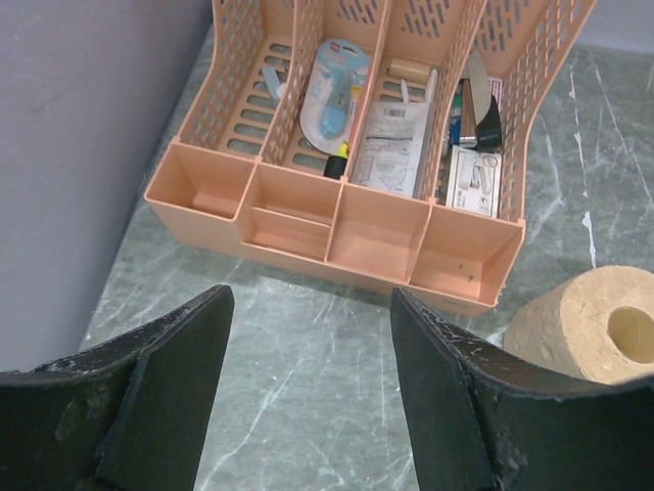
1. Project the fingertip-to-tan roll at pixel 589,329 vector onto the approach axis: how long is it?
About 2.5 inches, forward only.
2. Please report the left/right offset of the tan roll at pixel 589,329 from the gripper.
About 7.6 inches to the right.
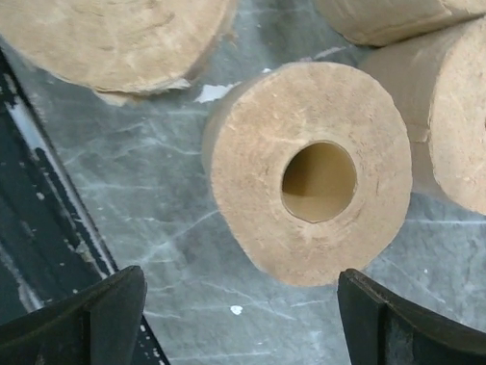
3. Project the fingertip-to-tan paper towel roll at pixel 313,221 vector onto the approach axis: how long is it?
About 1.8 inches, forward only.
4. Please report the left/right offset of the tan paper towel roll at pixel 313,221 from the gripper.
About 1.3 inches to the right.
